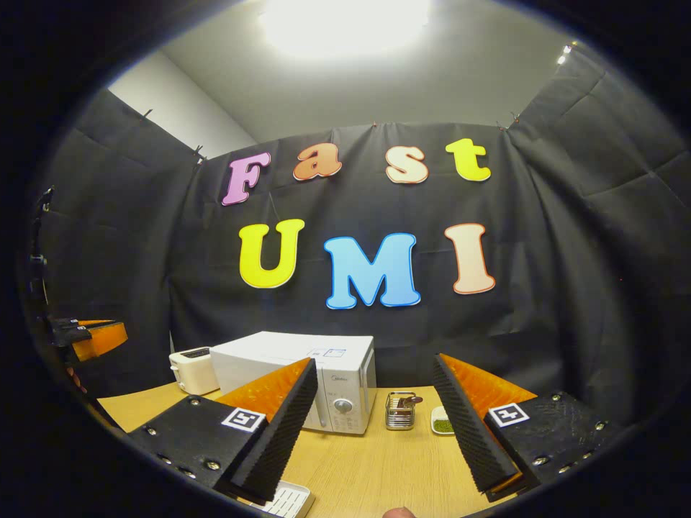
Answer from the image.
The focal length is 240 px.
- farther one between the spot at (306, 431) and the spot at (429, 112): The spot at (429, 112)
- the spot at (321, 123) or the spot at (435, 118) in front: The spot at (435, 118)
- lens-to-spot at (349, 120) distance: 2.18 metres
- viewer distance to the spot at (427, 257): 0.81 metres
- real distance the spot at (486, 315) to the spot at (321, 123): 2.67 metres
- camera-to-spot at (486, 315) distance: 0.70 metres
